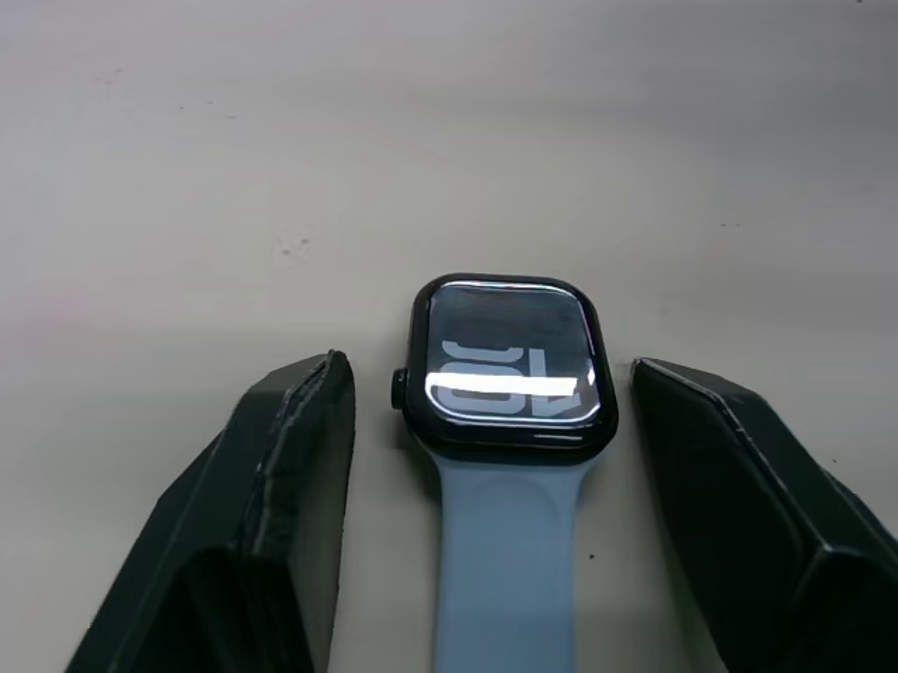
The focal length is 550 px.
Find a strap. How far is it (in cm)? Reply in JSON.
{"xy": [507, 564], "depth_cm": 8.0}
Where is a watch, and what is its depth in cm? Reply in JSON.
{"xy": [503, 389], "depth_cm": 8.8}
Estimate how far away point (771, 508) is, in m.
0.062
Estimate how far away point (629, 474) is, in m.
0.094
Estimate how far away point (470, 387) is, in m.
0.088
